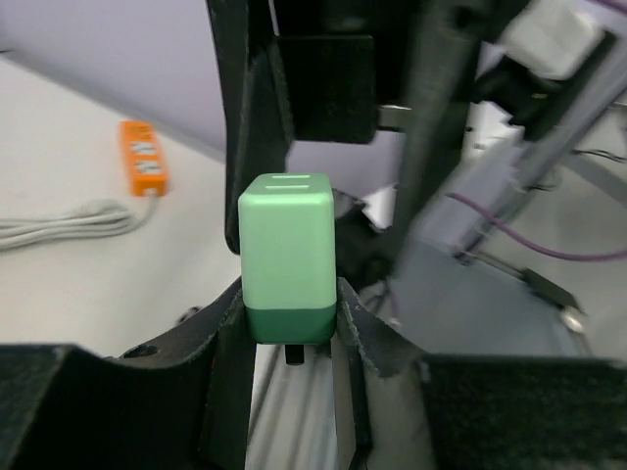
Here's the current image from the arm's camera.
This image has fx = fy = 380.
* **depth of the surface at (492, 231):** 749 mm.
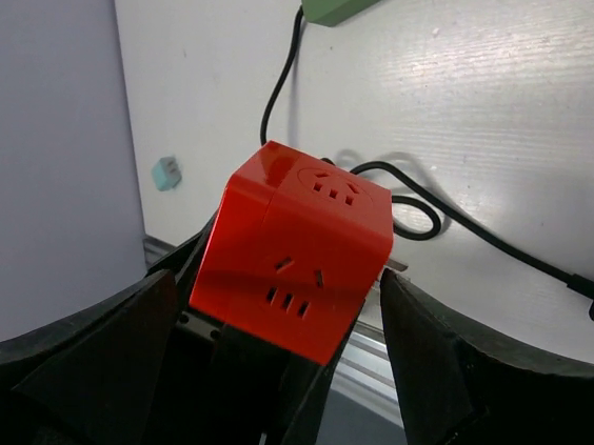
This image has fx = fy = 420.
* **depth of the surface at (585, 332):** 294 mm.
